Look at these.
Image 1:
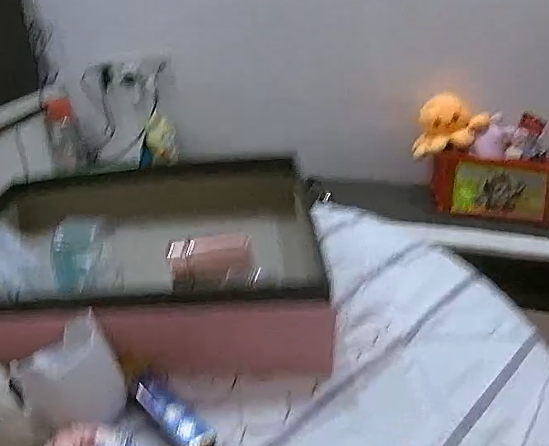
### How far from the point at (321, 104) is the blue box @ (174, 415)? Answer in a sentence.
As the crow flies, the blue box @ (174, 415) to the point at (321, 104) is 128 cm.

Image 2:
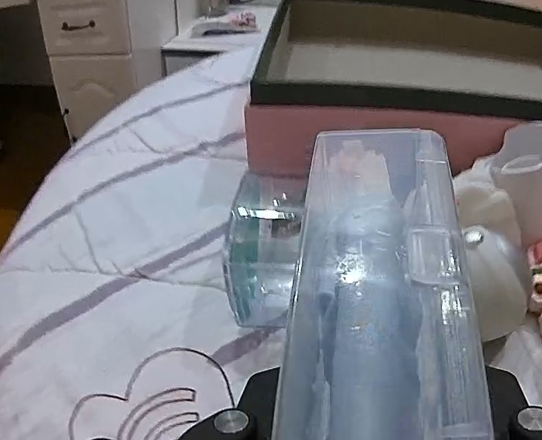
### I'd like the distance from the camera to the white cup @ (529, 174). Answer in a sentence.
The distance from the camera to the white cup @ (529, 174) is 17 cm.

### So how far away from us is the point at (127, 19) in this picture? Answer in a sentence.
Measured from the camera, the point at (127, 19) is 101 cm away.

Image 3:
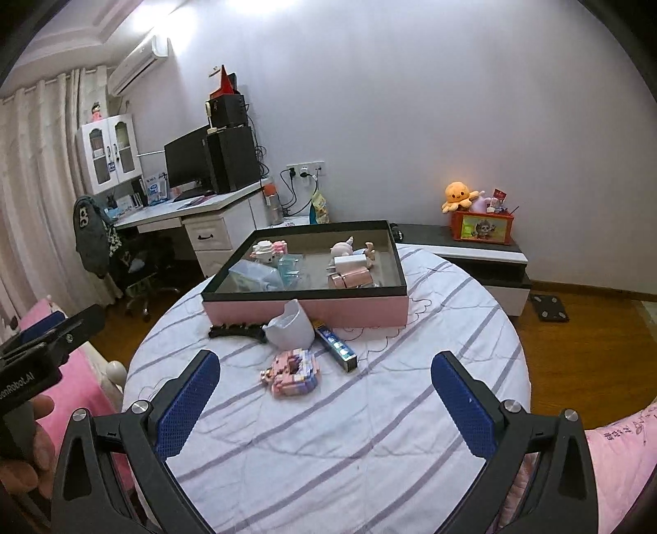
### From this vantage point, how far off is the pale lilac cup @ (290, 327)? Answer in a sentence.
The photo places the pale lilac cup @ (290, 327) at a depth of 28 cm.

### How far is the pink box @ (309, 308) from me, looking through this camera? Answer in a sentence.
The depth of the pink box @ (309, 308) is 32 cm.

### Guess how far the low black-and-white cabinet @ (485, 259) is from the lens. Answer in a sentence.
The distance from the camera to the low black-and-white cabinet @ (485, 259) is 100 cm.

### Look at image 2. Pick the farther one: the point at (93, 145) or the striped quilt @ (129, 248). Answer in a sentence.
Checking the point at (93, 145) against the striped quilt @ (129, 248), the farther from the camera turns out to be the point at (93, 145).

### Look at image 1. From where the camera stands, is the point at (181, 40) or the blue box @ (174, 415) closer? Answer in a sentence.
Of the point at (181, 40) and the blue box @ (174, 415), the one in front from the camera's view is the blue box @ (174, 415).

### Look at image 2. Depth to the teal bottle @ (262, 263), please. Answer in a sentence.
Along the camera's viewing axis, the teal bottle @ (262, 263) is 16 cm out.

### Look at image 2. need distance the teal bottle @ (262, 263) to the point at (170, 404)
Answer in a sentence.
From the teal bottle @ (262, 263) to the point at (170, 404) it is 6 cm.

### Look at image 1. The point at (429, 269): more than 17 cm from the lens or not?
Yes.

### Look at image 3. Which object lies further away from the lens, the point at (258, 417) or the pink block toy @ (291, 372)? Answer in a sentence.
Comparing how far the point at (258, 417) and the pink block toy @ (291, 372) are from the camera, the farther is the pink block toy @ (291, 372).

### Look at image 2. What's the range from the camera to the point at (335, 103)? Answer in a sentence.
The distance from the camera to the point at (335, 103) is 22 cm.

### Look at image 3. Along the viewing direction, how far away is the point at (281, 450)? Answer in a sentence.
The point at (281, 450) sits 19 cm from the camera.

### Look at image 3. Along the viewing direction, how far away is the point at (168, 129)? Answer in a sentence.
The photo places the point at (168, 129) at a depth of 153 cm.

